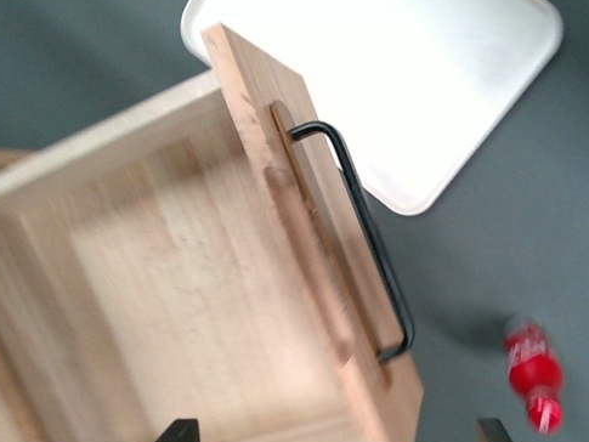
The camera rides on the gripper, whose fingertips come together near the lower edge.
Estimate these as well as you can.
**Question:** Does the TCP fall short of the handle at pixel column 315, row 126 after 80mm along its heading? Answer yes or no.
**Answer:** Yes

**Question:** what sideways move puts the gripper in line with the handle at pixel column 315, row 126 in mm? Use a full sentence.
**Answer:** In the left-right direction, the handle at pixel column 315, row 126 is displaced from the claw by 22mm left.

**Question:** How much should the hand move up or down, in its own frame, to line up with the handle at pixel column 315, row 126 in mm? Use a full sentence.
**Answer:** The gripper's vertical error to the handle at pixel column 315, row 126, expressed in its own frame, is 124mm up.

